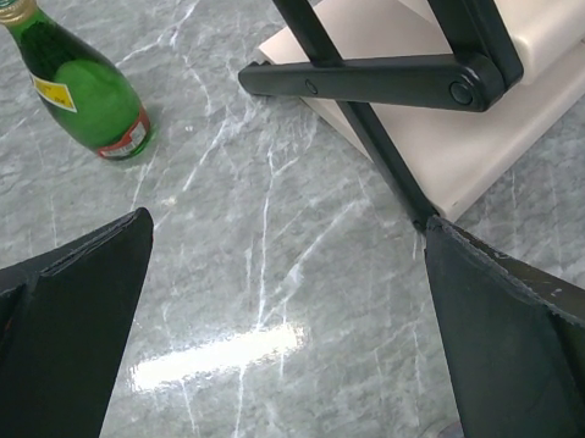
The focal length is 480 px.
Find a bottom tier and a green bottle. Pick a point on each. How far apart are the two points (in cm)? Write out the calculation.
Bottom tier: pixel (456, 153), depth ≈ 40.9 cm
Green bottle: pixel (83, 92), depth ≈ 37.2 cm
Gap across the image ≈ 30.6 cm
Depth gap = 40.9 - 37.2 = 3.7 cm
Distance = sqrt(gap across the image^2 + depth gap^2) = sqrt(30.6^2 + 3.7^2) = 30.8 cm
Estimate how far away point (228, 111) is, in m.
0.475
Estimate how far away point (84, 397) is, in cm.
10.7
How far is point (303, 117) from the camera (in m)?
0.466
